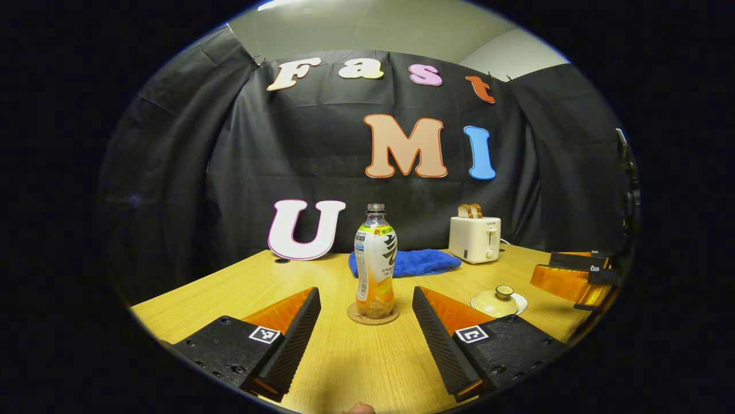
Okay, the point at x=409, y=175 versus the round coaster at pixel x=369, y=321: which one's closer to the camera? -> the round coaster at pixel x=369, y=321
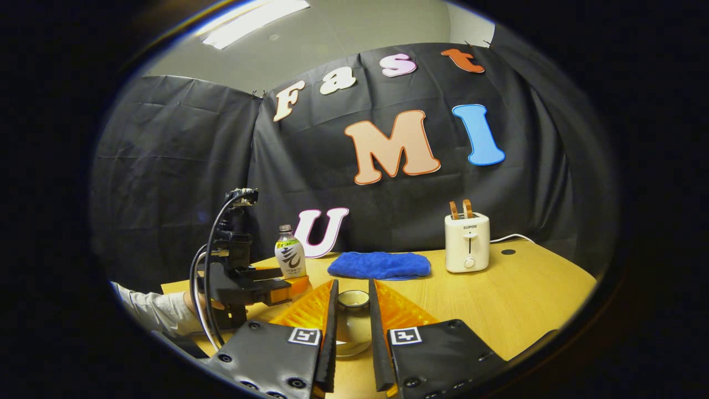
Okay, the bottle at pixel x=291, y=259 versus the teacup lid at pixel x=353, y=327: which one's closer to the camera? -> the teacup lid
